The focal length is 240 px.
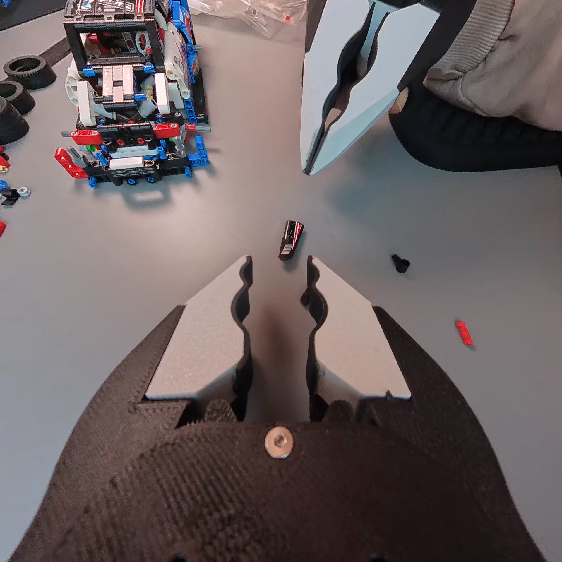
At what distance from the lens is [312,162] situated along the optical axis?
15.1cm

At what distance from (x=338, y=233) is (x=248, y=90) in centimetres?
22.3

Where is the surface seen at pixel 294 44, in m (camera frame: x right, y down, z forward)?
(0.019, -0.333, 0.332)

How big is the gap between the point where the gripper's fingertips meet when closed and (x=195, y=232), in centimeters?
8.3

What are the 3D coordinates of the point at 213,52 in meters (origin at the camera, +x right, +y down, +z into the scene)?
(-0.091, -0.306, 0.316)

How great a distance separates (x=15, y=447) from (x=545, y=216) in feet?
1.36

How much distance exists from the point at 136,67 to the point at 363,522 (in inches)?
12.16

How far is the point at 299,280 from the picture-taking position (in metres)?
0.18

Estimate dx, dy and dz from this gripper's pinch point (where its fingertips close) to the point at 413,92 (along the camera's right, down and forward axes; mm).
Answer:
(142, -188, 101)

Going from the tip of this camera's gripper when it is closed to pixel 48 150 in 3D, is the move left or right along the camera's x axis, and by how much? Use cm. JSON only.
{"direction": "left", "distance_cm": 22.3}

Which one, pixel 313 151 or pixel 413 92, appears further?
pixel 413 92

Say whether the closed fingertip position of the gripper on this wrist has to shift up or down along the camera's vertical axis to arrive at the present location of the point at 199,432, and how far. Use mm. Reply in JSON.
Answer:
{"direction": "down", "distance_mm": 48}

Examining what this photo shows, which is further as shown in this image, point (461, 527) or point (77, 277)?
point (77, 277)

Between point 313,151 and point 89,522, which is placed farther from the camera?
point 313,151

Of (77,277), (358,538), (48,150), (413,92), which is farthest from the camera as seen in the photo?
(413,92)

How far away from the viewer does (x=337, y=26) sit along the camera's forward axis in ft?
0.44

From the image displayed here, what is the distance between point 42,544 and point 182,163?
0.756 feet

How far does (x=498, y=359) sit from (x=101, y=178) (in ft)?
1.10

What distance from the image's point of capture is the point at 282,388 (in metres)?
0.14

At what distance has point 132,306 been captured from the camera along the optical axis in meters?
0.16

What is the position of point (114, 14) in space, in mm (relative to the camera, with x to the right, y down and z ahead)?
(-142, -226, 200)

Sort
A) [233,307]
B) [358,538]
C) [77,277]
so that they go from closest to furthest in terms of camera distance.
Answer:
[358,538] < [233,307] < [77,277]

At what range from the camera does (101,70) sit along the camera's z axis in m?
0.20

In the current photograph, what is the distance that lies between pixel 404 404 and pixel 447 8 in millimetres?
196

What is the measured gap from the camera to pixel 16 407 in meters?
0.14

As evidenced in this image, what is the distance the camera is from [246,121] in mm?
256

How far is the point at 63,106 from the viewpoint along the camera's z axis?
0.837ft
